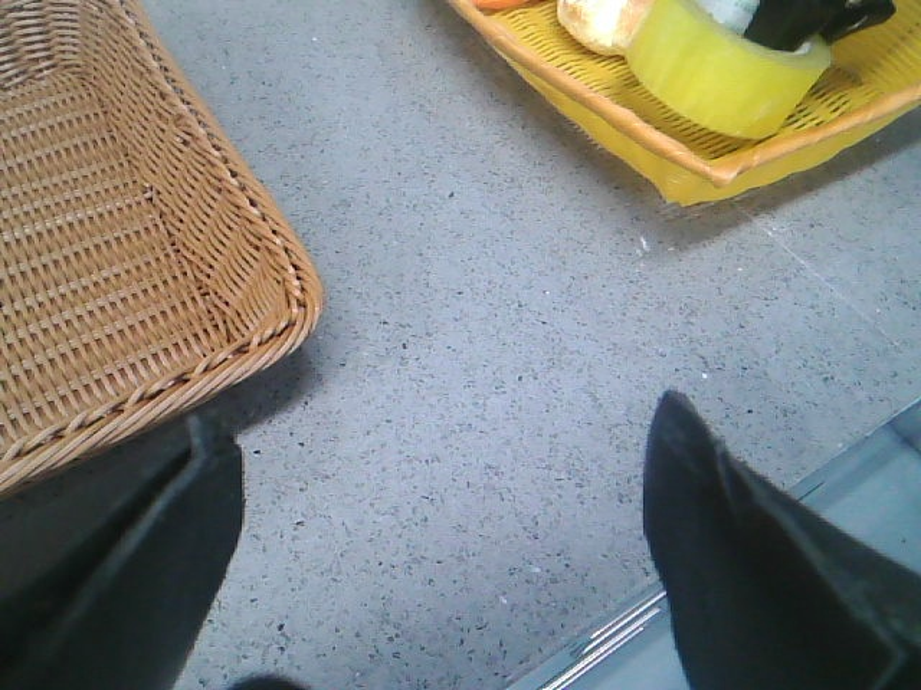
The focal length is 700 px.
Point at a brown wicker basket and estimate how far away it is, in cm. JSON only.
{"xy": [159, 281], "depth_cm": 35.9}
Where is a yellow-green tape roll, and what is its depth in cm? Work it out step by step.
Pixel: (734, 85)
Edges: (630, 43), (803, 95)
Span in pixels = sqrt((803 - 630)**2 + (95 - 43)**2) = 181 px
Physical span ~ 10.4 cm
Distance = focal length * physical span / span in pixels = 700 * 10.4 / 181 = 40.2 cm
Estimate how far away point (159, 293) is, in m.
0.355
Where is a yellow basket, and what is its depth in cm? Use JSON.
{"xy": [695, 164], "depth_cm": 33.9}
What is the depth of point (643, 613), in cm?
29.1
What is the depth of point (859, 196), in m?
0.455
